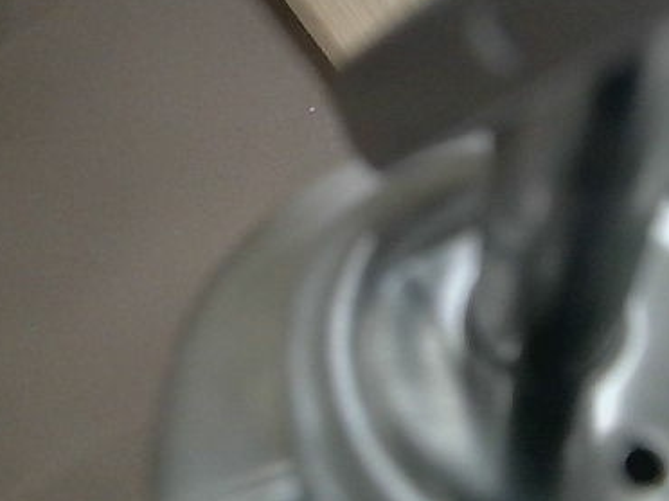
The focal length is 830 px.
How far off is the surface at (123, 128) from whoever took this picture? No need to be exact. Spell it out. thirty-one centimetres
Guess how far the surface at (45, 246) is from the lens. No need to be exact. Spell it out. thirty-one centimetres
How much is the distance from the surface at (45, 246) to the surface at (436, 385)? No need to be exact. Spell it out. twenty-one centimetres
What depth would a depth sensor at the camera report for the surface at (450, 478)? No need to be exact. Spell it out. fourteen centimetres
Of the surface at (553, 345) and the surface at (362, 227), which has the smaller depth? the surface at (553, 345)
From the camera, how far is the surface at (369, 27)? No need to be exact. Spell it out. thirty-two centimetres
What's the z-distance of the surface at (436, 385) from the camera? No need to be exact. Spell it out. fourteen centimetres
